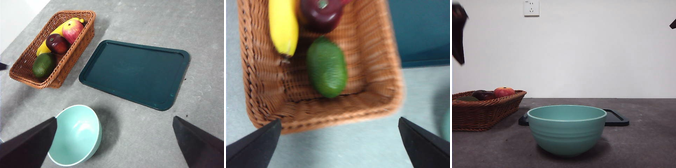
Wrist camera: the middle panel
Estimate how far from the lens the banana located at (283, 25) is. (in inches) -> 8.2 in
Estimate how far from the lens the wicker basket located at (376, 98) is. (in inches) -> 9.0 in
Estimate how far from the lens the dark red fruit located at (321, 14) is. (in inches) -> 8.1 in
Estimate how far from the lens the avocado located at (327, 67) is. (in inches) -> 8.0 in
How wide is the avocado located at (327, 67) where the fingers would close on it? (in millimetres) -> 53 mm
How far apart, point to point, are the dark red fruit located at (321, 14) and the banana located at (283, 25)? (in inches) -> 2.1 in
